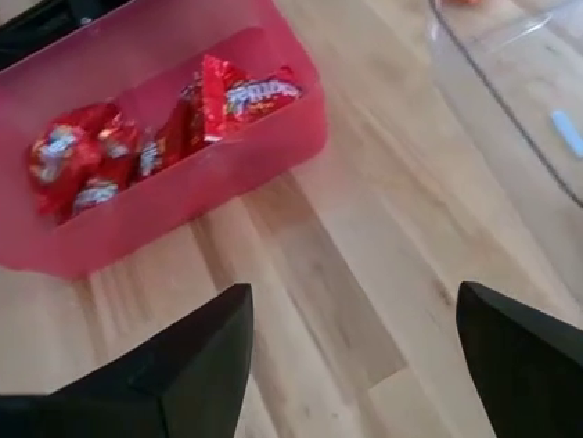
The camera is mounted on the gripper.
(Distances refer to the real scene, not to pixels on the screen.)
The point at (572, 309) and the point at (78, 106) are 17.1 inches apart.
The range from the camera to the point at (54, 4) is 20.0 inches.
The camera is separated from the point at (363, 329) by 10.9 inches.
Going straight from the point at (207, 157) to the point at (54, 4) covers 14.0 inches.
